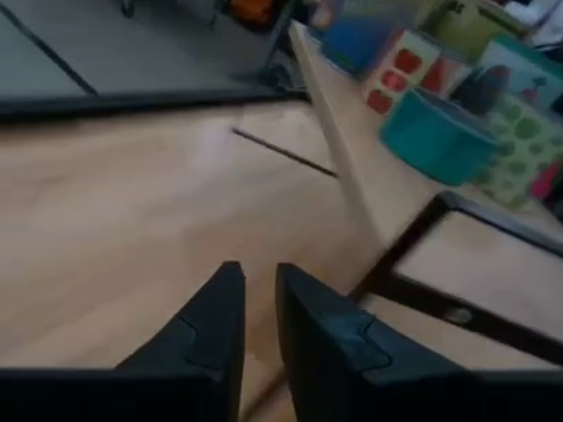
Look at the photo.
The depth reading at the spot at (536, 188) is 0.31 meters.
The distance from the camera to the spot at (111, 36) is 2.81 meters.
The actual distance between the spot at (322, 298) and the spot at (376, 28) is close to 0.34 meters.
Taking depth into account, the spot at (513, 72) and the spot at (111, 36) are 2.98 meters apart.
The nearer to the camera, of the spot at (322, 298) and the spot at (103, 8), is the spot at (322, 298).
